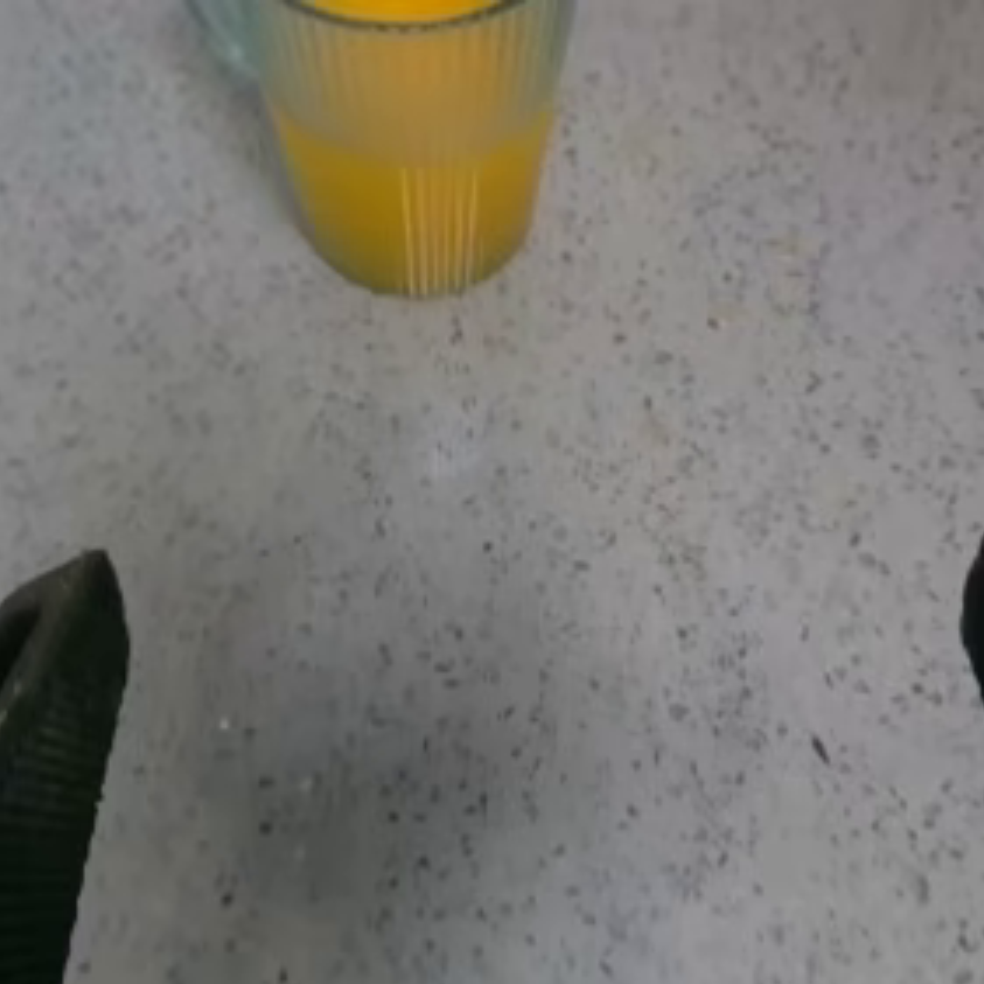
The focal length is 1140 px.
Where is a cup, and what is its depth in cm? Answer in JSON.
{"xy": [400, 82], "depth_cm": 24.7}
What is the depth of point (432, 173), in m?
0.279
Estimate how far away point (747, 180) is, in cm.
34.9
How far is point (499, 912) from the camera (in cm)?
28.2
